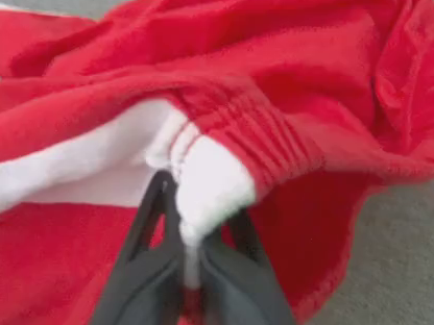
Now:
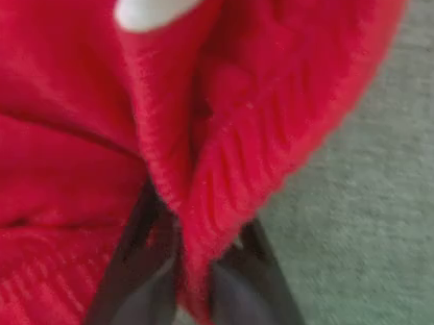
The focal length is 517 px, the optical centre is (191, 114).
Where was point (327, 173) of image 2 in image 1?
out of view
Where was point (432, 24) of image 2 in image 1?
out of view
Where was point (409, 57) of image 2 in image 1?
out of view
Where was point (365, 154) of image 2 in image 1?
out of view
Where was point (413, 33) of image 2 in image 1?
out of view
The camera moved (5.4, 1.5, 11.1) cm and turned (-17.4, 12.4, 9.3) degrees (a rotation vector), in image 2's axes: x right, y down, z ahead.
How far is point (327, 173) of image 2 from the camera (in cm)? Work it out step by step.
In image 1: out of view, so can't triangulate
Estimated depth: about 10.2 cm
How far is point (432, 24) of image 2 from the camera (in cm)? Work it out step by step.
In image 1: out of view, so can't triangulate
Estimated depth: about 10.4 cm
